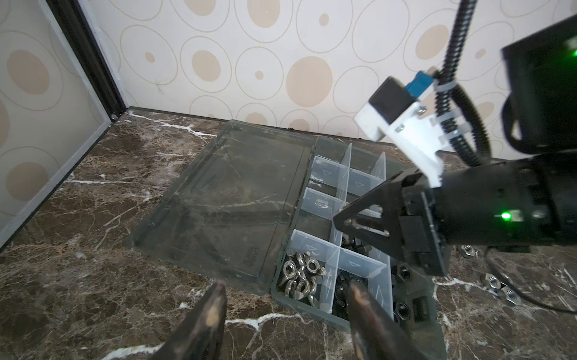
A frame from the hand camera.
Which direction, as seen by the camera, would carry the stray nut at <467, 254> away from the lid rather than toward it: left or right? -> right
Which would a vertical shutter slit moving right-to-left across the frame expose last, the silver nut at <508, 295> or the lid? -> the lid
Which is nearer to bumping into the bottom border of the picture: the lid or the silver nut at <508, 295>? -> the silver nut
